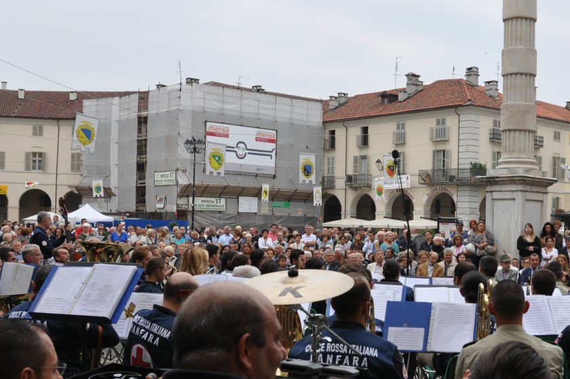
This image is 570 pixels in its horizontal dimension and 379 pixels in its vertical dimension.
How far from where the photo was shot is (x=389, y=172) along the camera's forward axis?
73.0ft

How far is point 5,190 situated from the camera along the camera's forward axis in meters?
67.9

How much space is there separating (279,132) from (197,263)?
156ft

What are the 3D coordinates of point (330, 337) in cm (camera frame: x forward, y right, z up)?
(500, 31, -99)

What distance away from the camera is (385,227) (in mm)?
37681

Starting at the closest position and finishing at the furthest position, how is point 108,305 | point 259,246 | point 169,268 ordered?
1. point 108,305
2. point 169,268
3. point 259,246

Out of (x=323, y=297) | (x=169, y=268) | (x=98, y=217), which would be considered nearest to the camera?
(x=323, y=297)

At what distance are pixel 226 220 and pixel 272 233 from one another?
2793cm

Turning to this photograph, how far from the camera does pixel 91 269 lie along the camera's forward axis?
6.75 m

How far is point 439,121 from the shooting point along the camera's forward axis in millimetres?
52852

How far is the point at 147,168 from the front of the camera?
55.7m

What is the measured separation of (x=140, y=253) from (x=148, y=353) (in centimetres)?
479

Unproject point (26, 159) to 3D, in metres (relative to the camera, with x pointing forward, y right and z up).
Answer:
(69.24, -22.53, 2.47)

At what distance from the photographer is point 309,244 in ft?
77.9

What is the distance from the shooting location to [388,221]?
38677 mm

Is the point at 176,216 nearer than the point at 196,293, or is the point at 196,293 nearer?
the point at 196,293

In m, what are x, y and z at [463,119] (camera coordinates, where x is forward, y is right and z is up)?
(51.37, 12.21, 4.82)

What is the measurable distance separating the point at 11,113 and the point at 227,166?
84.8 ft

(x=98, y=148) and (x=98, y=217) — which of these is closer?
(x=98, y=217)

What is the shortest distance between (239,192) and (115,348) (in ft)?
150

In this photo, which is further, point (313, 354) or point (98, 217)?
point (98, 217)

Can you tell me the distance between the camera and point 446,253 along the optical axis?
15812mm

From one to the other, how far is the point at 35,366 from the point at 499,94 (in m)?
55.2
